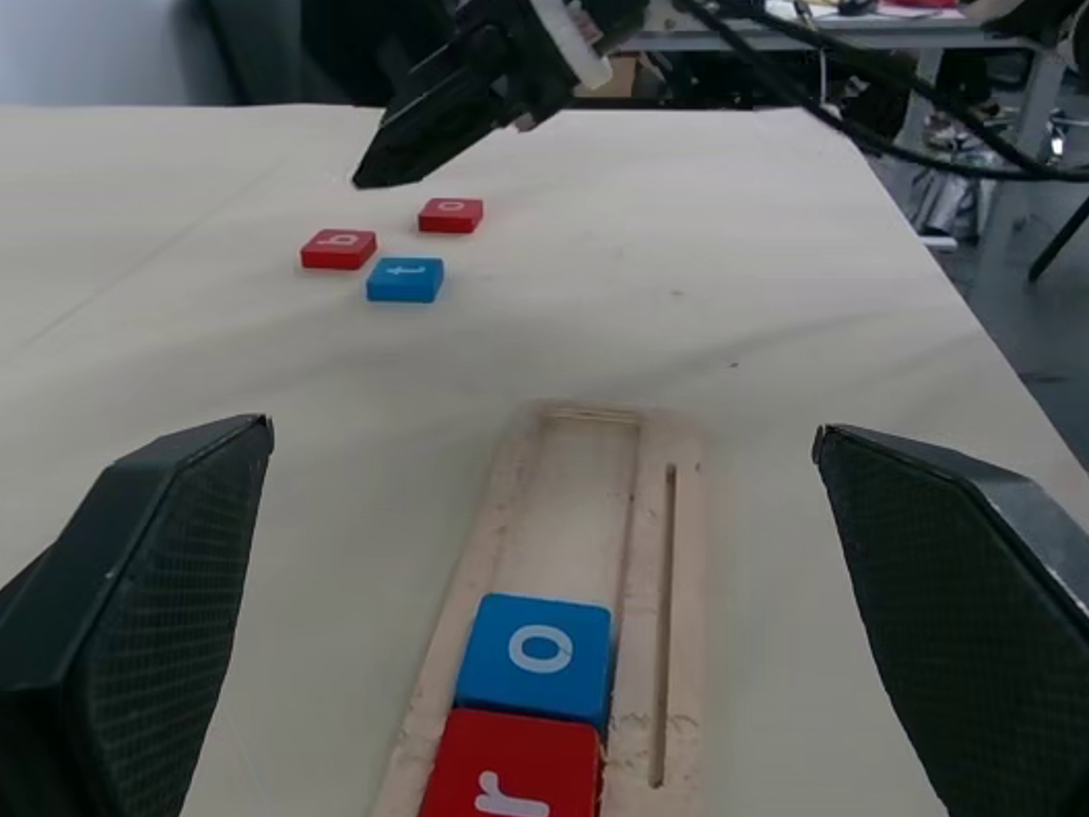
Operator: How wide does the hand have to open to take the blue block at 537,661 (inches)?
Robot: approx. 1.2 inches
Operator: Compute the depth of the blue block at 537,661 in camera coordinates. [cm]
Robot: approx. 16.5 centimetres
